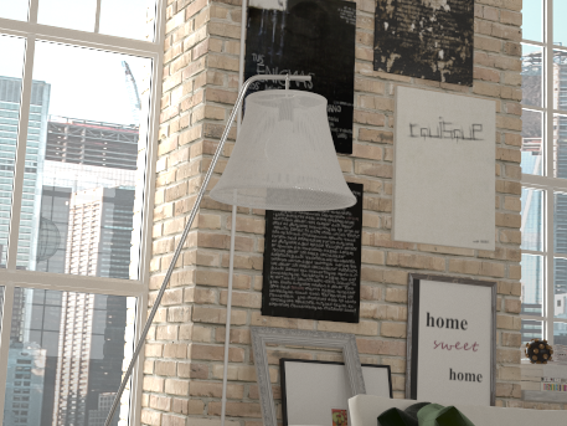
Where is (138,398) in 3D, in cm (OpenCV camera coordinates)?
(-73, 93, 558)

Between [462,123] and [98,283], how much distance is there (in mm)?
2026

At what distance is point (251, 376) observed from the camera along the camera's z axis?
16.9 feet

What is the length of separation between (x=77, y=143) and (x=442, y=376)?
7.09 feet

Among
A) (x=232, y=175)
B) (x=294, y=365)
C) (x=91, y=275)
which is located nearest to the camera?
(x=232, y=175)

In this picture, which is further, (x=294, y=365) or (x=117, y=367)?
(x=117, y=367)

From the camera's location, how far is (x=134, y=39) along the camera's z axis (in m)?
5.80

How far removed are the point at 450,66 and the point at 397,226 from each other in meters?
0.92

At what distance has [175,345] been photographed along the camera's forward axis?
17.2 feet

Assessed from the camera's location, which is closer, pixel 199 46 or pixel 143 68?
pixel 199 46

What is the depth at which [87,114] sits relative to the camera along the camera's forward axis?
566 centimetres

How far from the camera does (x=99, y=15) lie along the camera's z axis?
5749 millimetres

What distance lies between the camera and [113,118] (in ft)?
18.8

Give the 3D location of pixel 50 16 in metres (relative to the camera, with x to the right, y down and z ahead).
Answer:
(-1.21, -1.02, 5.63)

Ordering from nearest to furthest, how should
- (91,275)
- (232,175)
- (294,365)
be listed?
(232,175), (294,365), (91,275)

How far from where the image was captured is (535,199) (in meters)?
6.83

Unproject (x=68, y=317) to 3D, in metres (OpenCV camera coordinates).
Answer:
(-1.08, 0.53, 5.51)

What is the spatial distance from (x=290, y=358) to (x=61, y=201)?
140 centimetres

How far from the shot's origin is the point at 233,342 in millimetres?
5137

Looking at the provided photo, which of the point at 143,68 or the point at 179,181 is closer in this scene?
the point at 179,181

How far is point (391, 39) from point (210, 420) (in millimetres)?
2117

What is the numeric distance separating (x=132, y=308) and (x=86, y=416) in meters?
0.59

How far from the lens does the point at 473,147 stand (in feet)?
19.0
